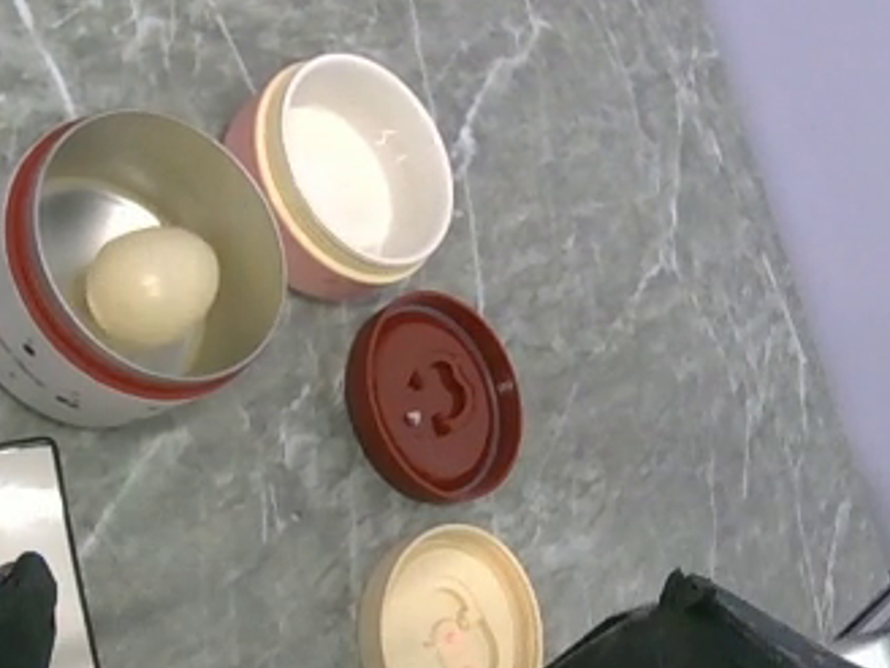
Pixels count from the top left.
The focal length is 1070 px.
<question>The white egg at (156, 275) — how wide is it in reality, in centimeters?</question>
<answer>5.4</answer>
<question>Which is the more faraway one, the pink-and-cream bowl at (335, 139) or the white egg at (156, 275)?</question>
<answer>pink-and-cream bowl</answer>
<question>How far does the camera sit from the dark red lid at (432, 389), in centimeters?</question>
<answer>58.9</answer>
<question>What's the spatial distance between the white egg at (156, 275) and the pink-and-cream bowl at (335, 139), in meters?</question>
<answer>0.177</answer>
